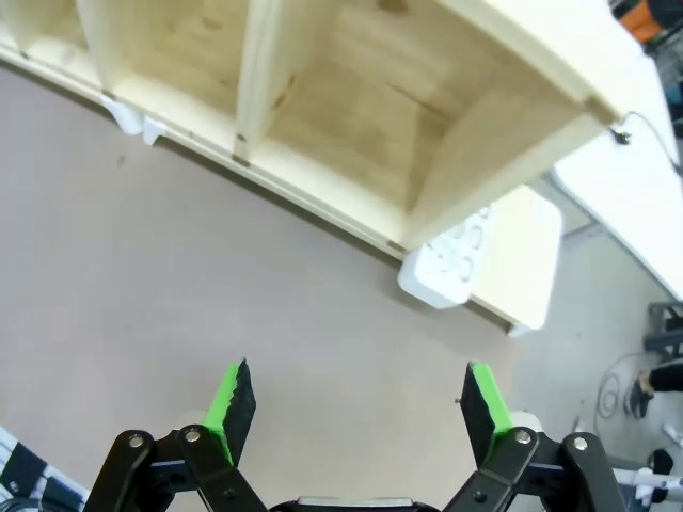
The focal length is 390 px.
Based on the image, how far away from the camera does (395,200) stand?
0.418 metres

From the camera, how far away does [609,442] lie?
1614mm

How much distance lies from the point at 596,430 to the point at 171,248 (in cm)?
214.9

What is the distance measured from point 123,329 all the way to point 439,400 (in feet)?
1.246

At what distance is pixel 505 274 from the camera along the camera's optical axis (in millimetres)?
460

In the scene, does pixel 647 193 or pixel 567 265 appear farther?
pixel 567 265

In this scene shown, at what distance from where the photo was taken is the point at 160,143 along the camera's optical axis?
42.7 cm

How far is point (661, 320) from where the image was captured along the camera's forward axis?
188.6 cm

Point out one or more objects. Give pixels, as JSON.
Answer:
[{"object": "cable", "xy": [621, 134]}]

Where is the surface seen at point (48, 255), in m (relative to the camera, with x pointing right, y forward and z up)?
(-0.340, 0.355, 0.011)

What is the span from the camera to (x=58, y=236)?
364mm

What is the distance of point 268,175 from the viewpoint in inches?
15.34

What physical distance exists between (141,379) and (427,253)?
333 mm

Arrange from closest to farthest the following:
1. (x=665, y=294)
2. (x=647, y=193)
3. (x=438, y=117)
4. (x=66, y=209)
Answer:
(x=66, y=209)
(x=438, y=117)
(x=647, y=193)
(x=665, y=294)

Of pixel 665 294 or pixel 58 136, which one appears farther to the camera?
pixel 665 294

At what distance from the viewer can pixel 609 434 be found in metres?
1.626

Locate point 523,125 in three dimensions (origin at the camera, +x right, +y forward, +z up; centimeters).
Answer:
(12.8, 24.0, 9.9)

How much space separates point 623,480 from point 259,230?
1.717 m
